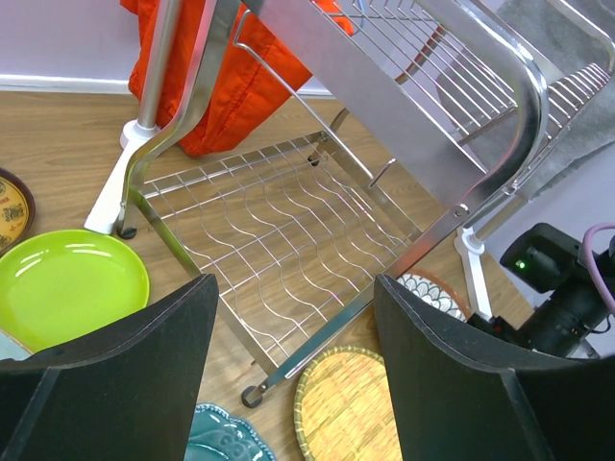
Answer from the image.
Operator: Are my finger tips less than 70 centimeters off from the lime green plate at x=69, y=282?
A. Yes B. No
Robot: A.
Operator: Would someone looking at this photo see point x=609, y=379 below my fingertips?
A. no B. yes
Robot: B.
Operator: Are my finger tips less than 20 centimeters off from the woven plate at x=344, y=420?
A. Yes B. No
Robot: B.
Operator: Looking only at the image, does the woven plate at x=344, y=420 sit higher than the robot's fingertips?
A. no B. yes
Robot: A.
